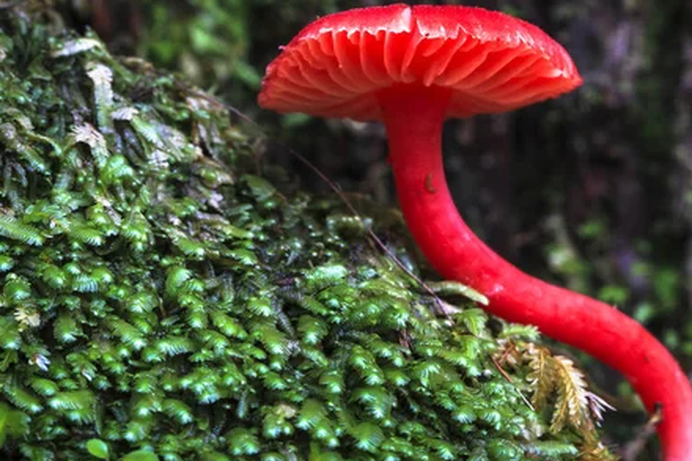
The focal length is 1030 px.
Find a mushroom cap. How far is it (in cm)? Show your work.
Pixel: (417, 60)
Endpoints: (266, 70), (568, 57)
Span in pixels = √((568 - 266)² + (70 - 57)²) = 302 px
Real span ≈ 2.8 cm
Distance = focal length × real span / span in pixels = 1030 × 2.8 / 302 = 9.5 cm
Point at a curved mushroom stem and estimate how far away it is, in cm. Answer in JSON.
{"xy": [532, 291], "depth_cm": 10.6}
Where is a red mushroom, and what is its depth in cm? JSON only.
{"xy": [415, 114], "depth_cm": 10.3}
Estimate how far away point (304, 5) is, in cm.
15.0
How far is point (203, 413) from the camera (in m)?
0.083
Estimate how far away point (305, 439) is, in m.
0.083
